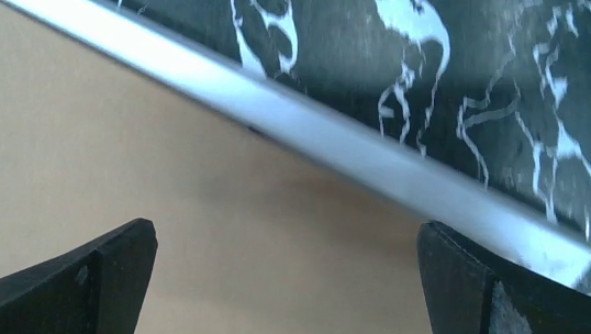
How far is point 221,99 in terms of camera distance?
0.638 ft

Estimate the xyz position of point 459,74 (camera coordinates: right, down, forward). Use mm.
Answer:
(58, -33, 167)

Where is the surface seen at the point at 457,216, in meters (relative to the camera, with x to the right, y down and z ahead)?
(0.062, 0.019, 0.181)

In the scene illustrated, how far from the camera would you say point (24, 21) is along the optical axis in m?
0.211

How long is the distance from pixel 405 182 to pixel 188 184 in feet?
0.310

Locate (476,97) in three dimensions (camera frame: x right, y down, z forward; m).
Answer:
(0.064, -0.025, 0.168)

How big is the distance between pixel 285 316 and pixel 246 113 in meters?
0.094

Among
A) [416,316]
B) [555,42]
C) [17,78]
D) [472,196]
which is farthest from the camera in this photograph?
[17,78]

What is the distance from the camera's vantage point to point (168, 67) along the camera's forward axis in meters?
0.197

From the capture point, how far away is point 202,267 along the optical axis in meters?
0.223

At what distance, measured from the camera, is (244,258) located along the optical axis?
21.5cm

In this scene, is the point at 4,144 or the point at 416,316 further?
the point at 4,144

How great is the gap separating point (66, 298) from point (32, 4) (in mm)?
161

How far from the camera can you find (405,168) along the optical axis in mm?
182

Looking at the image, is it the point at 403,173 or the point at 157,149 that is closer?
the point at 403,173

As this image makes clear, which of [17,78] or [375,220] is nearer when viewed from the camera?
[375,220]

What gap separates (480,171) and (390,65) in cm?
5.2

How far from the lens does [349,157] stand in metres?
0.187

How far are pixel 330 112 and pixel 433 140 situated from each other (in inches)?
1.59

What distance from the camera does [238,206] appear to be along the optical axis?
0.208m

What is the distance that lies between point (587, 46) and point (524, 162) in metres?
0.043

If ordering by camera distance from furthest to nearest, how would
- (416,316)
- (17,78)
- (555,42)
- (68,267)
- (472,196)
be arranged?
(17,78), (416,316), (472,196), (555,42), (68,267)

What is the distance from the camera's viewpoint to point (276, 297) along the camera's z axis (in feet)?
0.709
